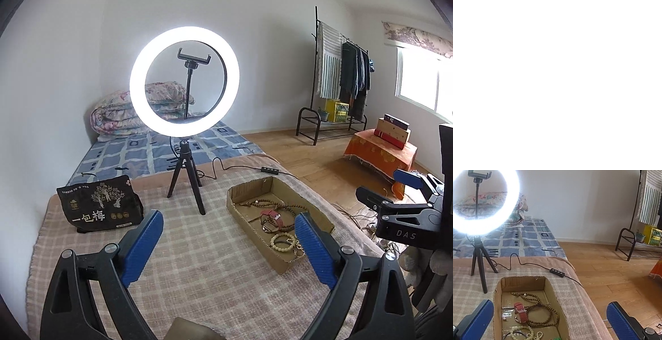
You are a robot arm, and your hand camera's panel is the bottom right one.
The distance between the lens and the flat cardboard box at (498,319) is 31 cm.
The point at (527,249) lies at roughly 83 cm from the camera.
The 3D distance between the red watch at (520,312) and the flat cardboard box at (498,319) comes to 7 cm.
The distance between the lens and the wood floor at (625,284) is 118 cm.
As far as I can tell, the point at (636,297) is 100 cm from the camera.
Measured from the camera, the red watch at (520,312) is 32 cm away.
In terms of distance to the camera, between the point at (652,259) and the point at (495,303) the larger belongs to the point at (652,259).
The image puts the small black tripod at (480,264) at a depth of 43 cm.
